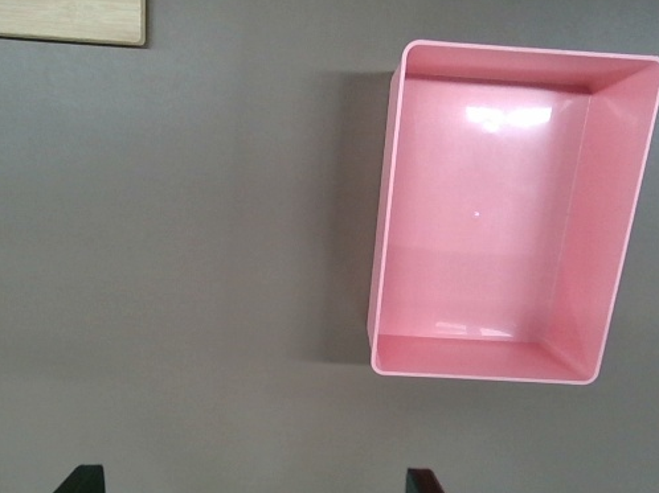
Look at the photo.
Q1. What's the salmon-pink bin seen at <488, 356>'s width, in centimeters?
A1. Around 24.4cm, I'd say.

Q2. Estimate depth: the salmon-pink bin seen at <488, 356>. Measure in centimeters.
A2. Roughly 58.0cm.

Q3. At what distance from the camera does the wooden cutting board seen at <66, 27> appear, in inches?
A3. Looks like 20.9in.

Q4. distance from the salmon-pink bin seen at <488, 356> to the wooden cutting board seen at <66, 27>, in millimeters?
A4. Roughly 580mm in a straight line.

